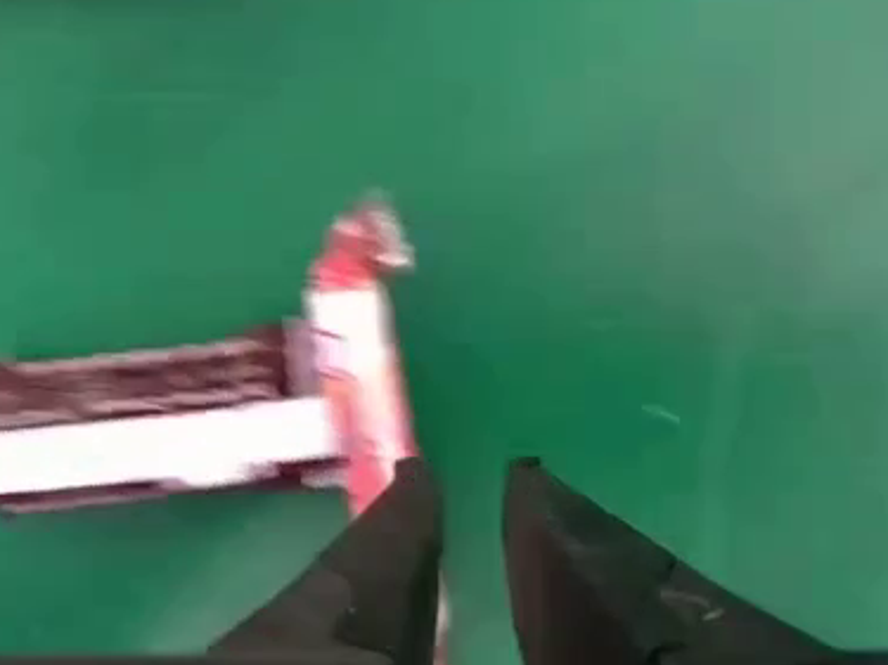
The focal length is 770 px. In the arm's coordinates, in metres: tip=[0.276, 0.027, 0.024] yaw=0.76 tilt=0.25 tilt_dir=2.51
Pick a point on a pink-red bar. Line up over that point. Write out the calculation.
Pink-red bar: at (356, 365)
Spot straight below the gripper: (465, 443)
Offset right in the picture ~ -0.019 m
Offset up in the picture ~ 0.016 m
Picture right, in the arm's axes = (cos(yaw), sin(yaw)) = (cos(0.76), sin(0.76)) = (0.725, 0.689)
Picture up, in the arm's axes = (-sin(yaw), cos(yaw)) = (-0.689, 0.725)
Move = offset right * picture right + offset up * picture up = -0.019 * (0.725, 0.689) + 0.016 * (-0.689, 0.725) = (-0.025, -0.001) m
Target = tip + move = (0.276, 0.027) + (-0.025, -0.001) = (0.251, 0.026) m
Length of the move = sqrt((-0.025)**2 + (-0.001)**2) = 0.025 m
Already lined up (within 0.02 m)? 0.025 >= 0.02, so no
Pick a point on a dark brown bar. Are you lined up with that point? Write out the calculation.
Dark brown bar: at (143, 422)
Spot straight below the gripper: (465, 443)
Offset right in the picture ~ -0.058 m
Offset up in the picture ~ 0.006 m
Picture right, in the arm's axes = (cos(yaw), sin(yaw)) = (cos(0.76), sin(0.76)) = (0.725, 0.689)
Picture up, in the arm's axes = (-sin(yaw), cos(yaw)) = (-0.689, 0.725)
Move = offset right * picture right + offset up * picture up = -0.058 * (0.725, 0.689) + 0.006 * (-0.689, 0.725) = (-0.046, -0.036) m
Target = tip + move = (0.276, 0.027) + (-0.046, -0.036) = (0.230, -0.009) m
Length of the move = sqrt((-0.046)**2 + (-0.036)**2) = 0.058 m
Lined up (within 0.02 m)? 0.058 >= 0.02, so no
